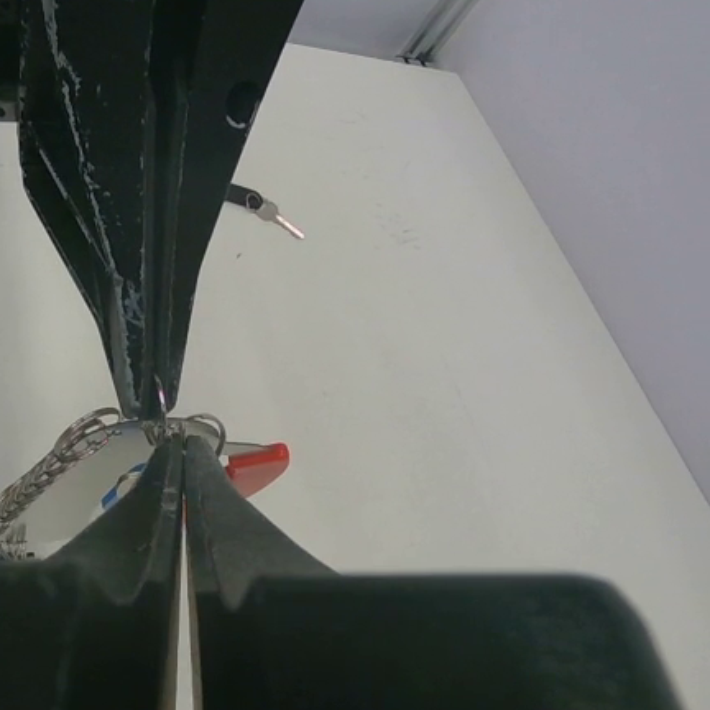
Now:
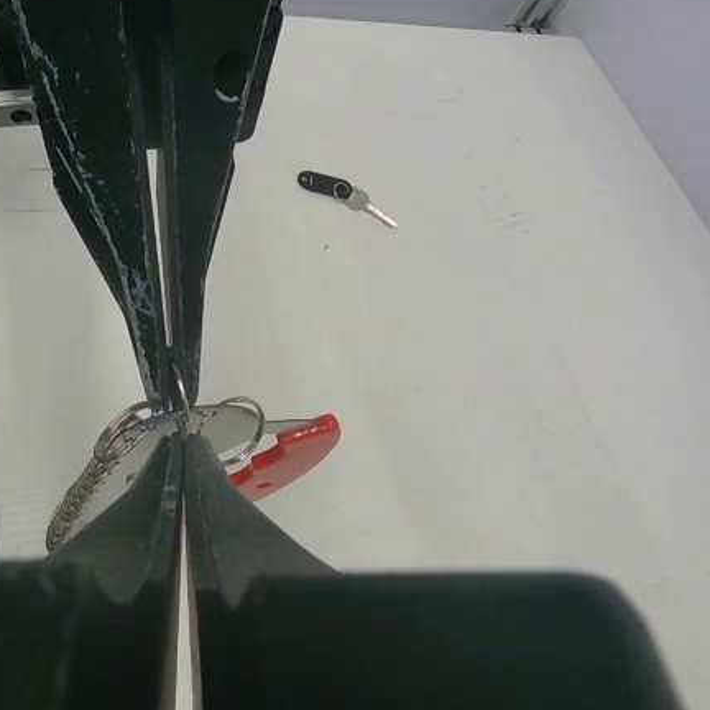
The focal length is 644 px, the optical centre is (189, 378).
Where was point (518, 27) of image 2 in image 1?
[406, 58]
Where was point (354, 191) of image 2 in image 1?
[264, 202]
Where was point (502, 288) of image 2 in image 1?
[396, 299]
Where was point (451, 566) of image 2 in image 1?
[356, 558]
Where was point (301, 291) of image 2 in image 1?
[216, 298]
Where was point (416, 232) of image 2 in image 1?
[321, 244]
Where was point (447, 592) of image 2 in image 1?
on the gripper
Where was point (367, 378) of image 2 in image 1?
[278, 383]
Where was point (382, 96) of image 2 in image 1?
[288, 112]
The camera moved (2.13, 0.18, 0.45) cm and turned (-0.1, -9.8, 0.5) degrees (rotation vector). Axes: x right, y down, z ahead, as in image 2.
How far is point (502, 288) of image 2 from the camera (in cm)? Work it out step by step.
In image 1: (396, 299)
Lens distortion: small
Without the rotation = (396, 299) rotated by (0.1, 9.8, -0.5) degrees = (525, 289)
Shift in x = 525 - 502 = 23 px
Pixels from centre = 525 - 189 = 336 px
Depth = (focal length × move right - pixels from centre × move ahead) / shift = (644 × 2.13 - 336 × 0.45) / 23 = (1371.72 - 151.2) / 23 = 1220.52 / 23 = 53.1 cm
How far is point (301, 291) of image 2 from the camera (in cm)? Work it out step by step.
In image 1: (216, 298)
Lens distortion: small
Without the rotation = (216, 298) rotated by (0.1, 9.8, -0.5) degrees = (328, 294)
Shift in x = 328 - 301 = 27 px
Pixels from centre = 328 - 189 = 139 px
Depth = (focal length × move right - pixels from centre × move ahead) / shift = (644 × 2.13 - 139 × 0.45) / 27 = (1371.72 - 62.55) / 27 = 1309.17 / 27 = 48.5 cm
